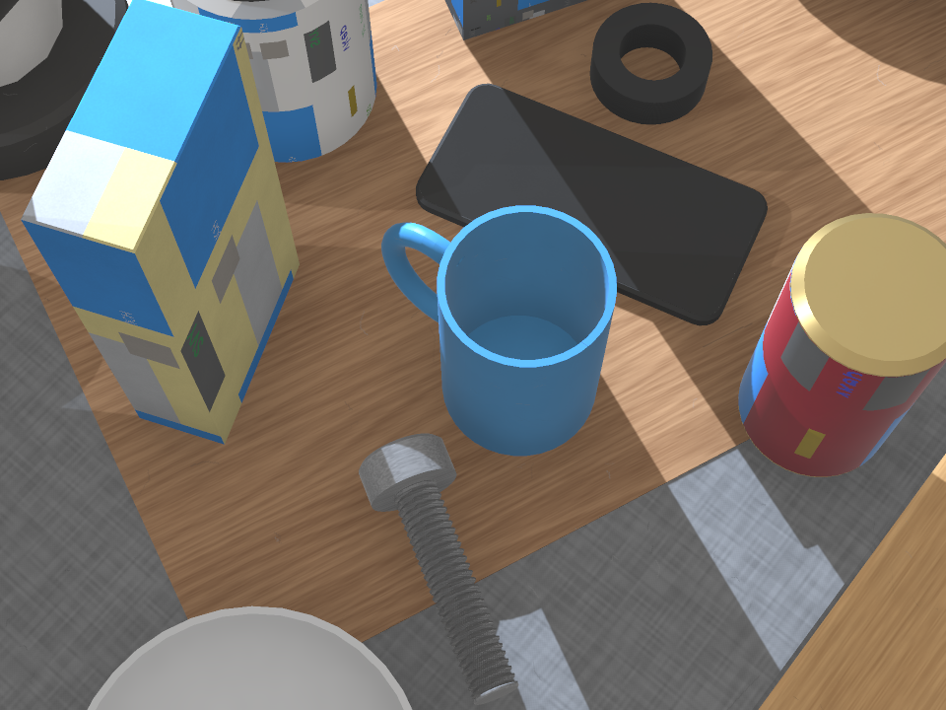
The bolt located at (439,556) sits deeper in the scene than the box located at (170,218), by 3.8 inches.
The bolt located at (439,556) and the box located at (170,218) sit about 7.2 inches from each other.
Measured from the camera, the can located at (846,344) is 20.2 inches away.
The can located at (846,344) lies at a distance from the surface at (783,248) of about 6.3 inches.
